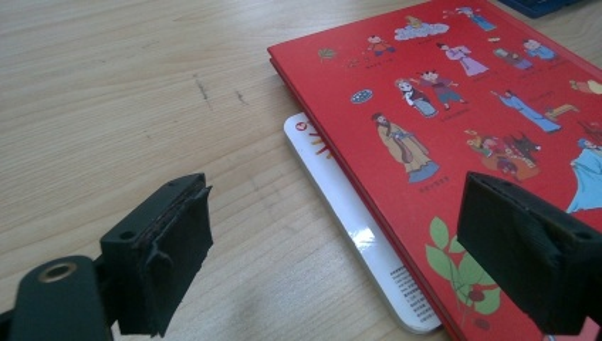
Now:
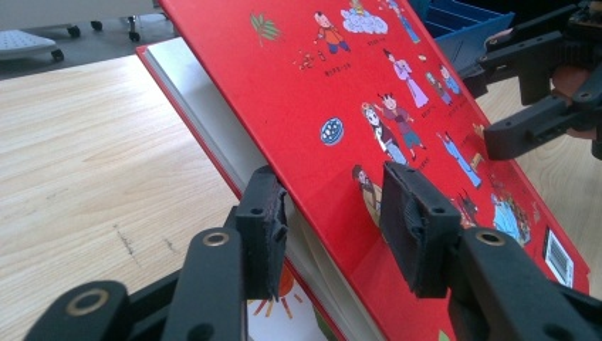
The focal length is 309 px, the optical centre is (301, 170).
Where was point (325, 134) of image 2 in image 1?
moved
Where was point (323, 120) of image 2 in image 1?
moved
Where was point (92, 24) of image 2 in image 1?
out of view
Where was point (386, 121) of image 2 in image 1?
moved
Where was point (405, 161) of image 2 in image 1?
moved
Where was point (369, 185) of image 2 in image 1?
moved
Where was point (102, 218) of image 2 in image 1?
[185, 67]
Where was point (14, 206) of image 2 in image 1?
[118, 50]
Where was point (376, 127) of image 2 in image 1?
moved
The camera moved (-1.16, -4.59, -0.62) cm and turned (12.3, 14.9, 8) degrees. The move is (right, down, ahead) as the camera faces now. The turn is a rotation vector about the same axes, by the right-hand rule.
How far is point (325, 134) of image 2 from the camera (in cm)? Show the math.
Same point in image 1: it moved, so can't triangulate
Depth by eye ≈ 10.5 cm
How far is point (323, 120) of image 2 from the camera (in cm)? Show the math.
Same point in image 1: it moved, so can't triangulate
Depth by eye ≈ 10.8 cm
